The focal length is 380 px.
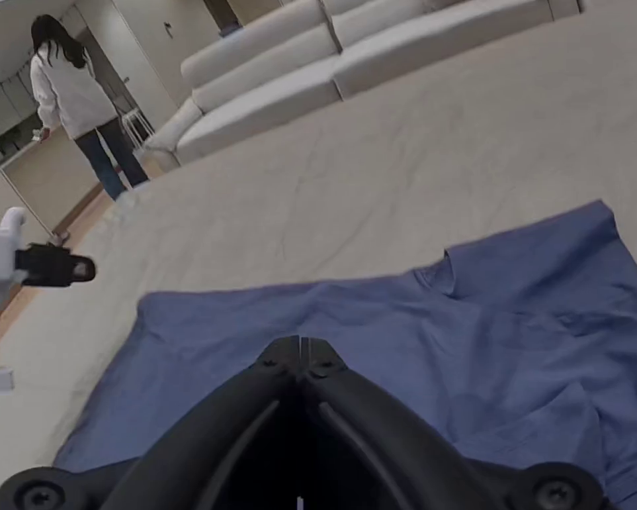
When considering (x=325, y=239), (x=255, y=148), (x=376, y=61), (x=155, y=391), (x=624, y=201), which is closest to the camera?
(x=624, y=201)

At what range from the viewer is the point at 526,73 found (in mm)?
602

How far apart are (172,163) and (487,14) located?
6.696ft

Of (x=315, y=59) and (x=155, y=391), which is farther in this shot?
(x=315, y=59)

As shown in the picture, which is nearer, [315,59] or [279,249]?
[279,249]

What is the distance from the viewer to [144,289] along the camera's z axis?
664mm

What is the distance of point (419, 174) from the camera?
1.770 ft

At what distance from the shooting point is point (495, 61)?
0.700 meters

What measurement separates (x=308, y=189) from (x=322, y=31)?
1951 millimetres

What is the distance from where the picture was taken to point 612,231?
28.1 centimetres

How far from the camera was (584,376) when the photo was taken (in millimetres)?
229

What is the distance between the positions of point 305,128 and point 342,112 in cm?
10.2

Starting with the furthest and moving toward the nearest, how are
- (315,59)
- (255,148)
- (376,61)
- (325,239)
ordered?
(315,59)
(376,61)
(255,148)
(325,239)

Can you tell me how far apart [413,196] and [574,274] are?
10.33 inches

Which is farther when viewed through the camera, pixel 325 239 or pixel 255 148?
pixel 255 148

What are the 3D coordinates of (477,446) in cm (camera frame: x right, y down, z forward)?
(11.9, 14.8, 25.1)

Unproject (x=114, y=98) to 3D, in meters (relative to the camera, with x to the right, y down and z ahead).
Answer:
(-3.317, -2.422, 5.094)

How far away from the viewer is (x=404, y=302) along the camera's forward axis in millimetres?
387

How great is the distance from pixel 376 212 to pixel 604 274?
0.317 meters

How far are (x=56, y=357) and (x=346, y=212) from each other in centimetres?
62.3

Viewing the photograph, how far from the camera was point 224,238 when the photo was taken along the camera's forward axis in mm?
671

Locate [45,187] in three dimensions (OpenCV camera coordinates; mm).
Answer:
(-2818, -585, 3167)

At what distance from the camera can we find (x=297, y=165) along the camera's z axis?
2.502 ft
